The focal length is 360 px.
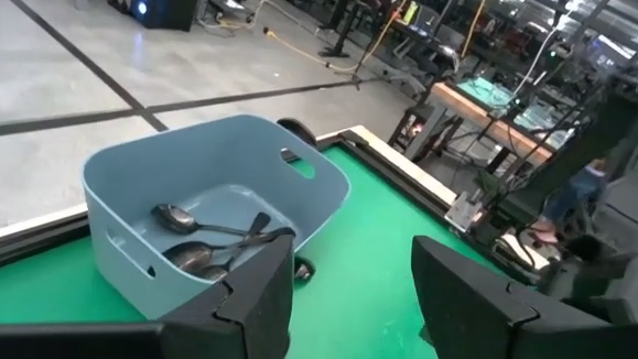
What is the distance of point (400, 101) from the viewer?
4.28 meters

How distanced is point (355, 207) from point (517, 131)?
5.074ft

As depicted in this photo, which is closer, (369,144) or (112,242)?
(112,242)

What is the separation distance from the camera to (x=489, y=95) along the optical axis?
2.17 meters

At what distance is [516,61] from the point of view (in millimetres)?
4101

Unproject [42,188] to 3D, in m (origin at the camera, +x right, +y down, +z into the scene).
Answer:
(-1.054, 0.036, 1.353)

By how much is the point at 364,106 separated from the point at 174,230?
333.8cm

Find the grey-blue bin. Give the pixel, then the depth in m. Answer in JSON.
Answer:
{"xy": [208, 197], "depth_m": 0.495}

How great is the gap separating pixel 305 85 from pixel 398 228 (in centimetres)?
293.5

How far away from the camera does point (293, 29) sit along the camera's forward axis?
4757mm

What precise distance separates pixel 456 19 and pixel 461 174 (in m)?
2.33

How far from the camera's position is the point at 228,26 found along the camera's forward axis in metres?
3.77

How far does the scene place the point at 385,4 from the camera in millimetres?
3861

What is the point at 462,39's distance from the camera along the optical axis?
403.1cm

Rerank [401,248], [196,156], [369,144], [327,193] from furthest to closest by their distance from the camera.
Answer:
[369,144] → [401,248] → [327,193] → [196,156]

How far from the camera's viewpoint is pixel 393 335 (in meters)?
0.45

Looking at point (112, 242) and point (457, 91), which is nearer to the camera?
point (112, 242)

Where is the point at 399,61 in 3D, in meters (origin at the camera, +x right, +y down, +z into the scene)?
(1.081, -1.587, 4.817)
